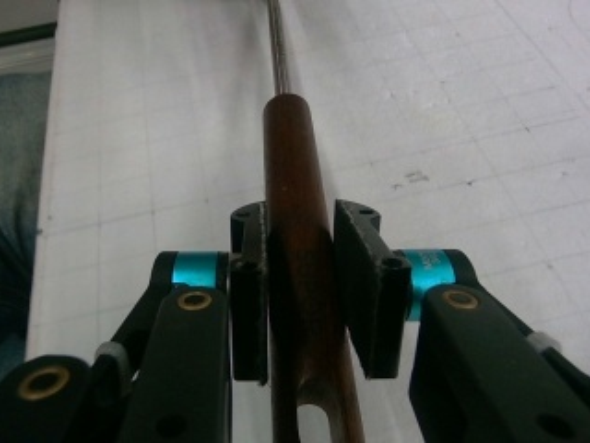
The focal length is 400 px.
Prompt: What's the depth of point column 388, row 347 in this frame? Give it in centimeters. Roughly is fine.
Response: Approximately 8 cm.

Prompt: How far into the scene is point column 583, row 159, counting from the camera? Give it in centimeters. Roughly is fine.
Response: It's 18 cm away.

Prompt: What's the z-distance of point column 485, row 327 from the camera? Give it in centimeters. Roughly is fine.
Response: Approximately 6 cm.

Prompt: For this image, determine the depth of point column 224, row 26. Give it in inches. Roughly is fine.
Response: The camera is 9 in from point column 224, row 26.

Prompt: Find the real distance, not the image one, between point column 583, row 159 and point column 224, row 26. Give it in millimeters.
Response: Somewhere around 189 mm.

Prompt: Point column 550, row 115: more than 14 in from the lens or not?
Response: No

